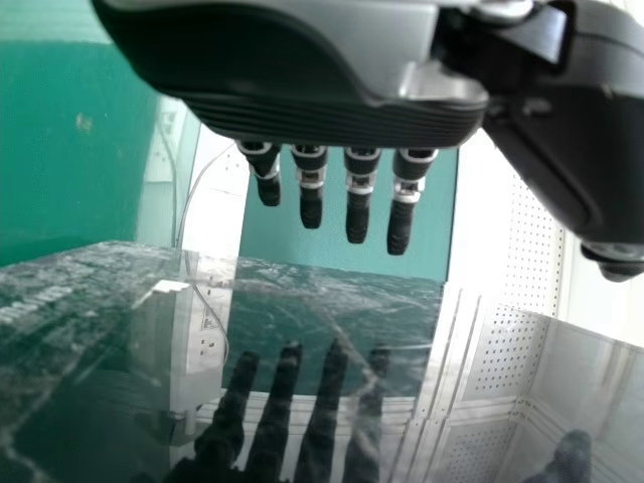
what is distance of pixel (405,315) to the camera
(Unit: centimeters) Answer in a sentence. The camera sees pixel (405,315) at a depth of 17.9 cm.
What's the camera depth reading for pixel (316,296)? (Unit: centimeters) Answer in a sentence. Looking through the camera, pixel (316,296) is about 19.2 cm away.
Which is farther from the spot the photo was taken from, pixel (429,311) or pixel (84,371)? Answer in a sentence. Comparing pixel (429,311) with pixel (84,371), the object at greater depth is pixel (429,311).
